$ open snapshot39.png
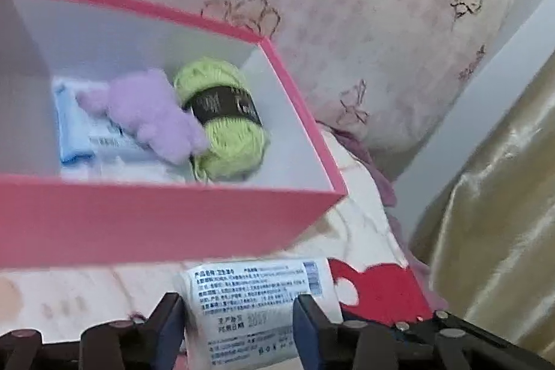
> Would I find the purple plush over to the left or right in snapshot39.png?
left
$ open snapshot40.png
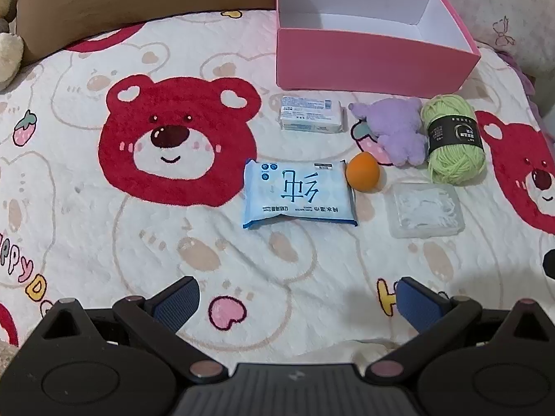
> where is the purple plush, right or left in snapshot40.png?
right
